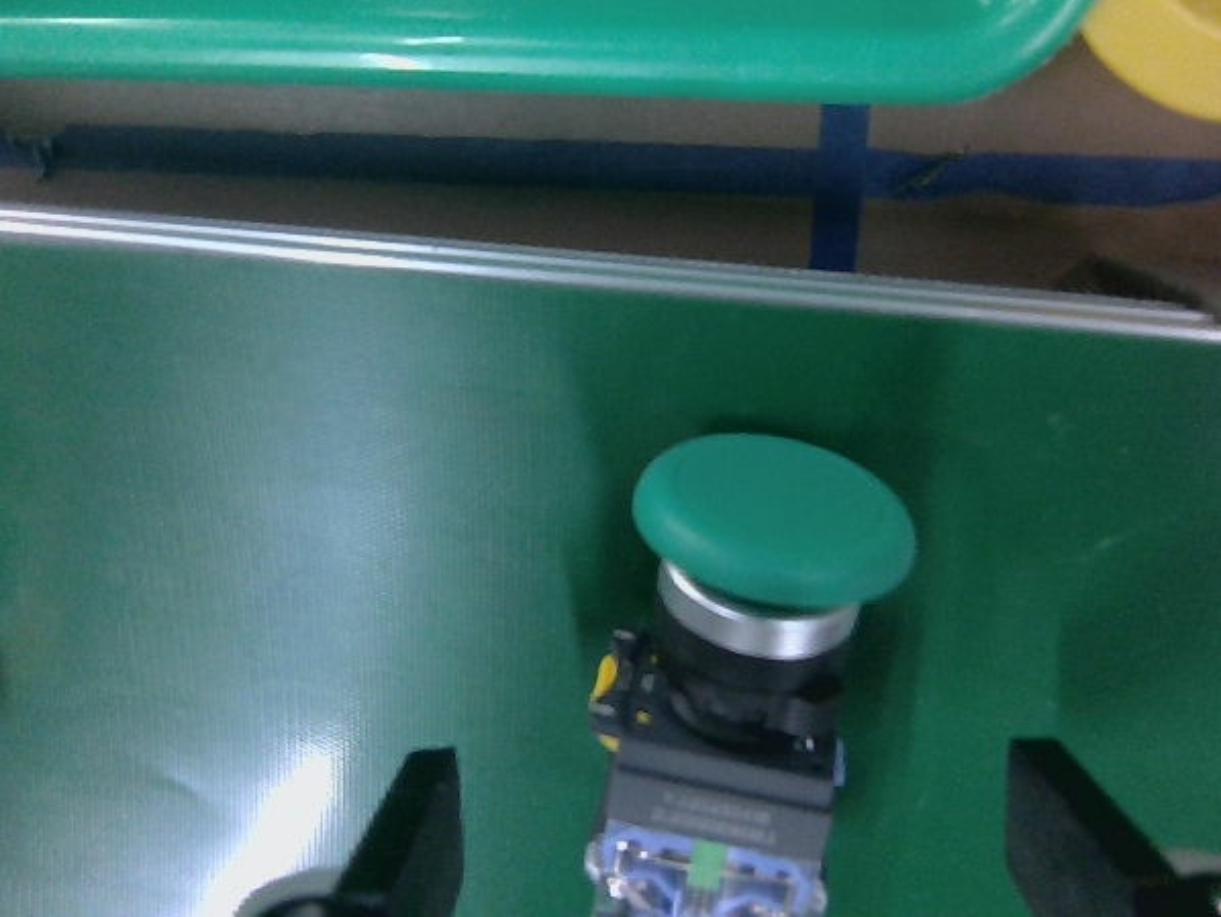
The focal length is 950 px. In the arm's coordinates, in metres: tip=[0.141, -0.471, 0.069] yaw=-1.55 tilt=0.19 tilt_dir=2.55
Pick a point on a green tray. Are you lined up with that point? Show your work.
Green tray: at (511, 29)
Spot straight below the gripper: (727, 768)
Gap right in the picture ≈ -0.039 m
Gap up in the picture ≈ 0.123 m
Picture right, in the arm's axes = (cos(yaw), sin(yaw)) = (cos(-1.55), sin(-1.55)) = (0.021, -1.000)
Picture up, in the arm's axes = (-sin(yaw), cos(yaw)) = (1.000, 0.021)
Move = gap right * picture right + gap up * picture up = -0.039 * (0.021, -1.000) + 0.123 * (1.000, 0.021) = (0.122, 0.042) m
Target = tip + move = (0.141, -0.471) + (0.122, 0.042) = (0.263, -0.429) m
Distance to move = sqrt(0.122^2 + 0.042^2) = 0.129 m
Lined up (within 0.02 m)? 0.129 >= 0.02, so no
